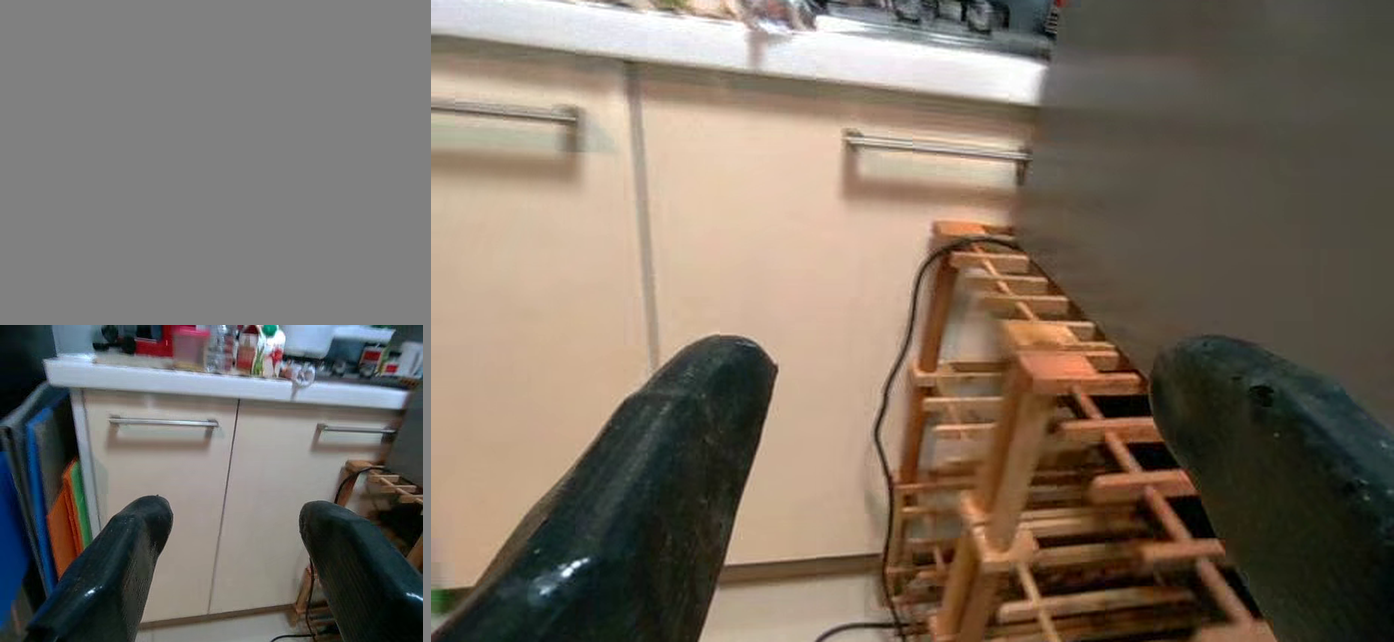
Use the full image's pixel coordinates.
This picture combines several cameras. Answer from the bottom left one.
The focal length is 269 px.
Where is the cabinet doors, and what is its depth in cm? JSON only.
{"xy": [168, 467], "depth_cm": 56.0}
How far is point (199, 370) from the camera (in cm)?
49.6
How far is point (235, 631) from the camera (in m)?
0.869
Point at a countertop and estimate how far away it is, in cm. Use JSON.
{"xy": [165, 380], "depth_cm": 46.9}
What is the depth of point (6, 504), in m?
0.464
